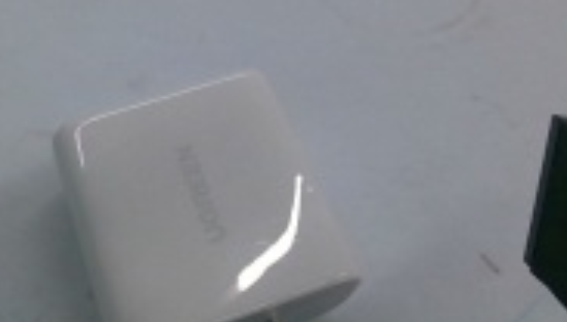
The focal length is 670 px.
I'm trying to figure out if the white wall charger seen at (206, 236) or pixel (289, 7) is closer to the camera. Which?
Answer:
white wall charger seen at (206, 236)
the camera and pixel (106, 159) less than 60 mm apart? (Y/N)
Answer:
N.
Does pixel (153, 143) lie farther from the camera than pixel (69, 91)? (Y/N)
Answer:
N.
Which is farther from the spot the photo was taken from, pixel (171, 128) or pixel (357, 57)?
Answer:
pixel (357, 57)
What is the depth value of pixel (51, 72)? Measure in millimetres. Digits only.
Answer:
156
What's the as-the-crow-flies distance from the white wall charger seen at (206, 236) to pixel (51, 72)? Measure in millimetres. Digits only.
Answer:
65
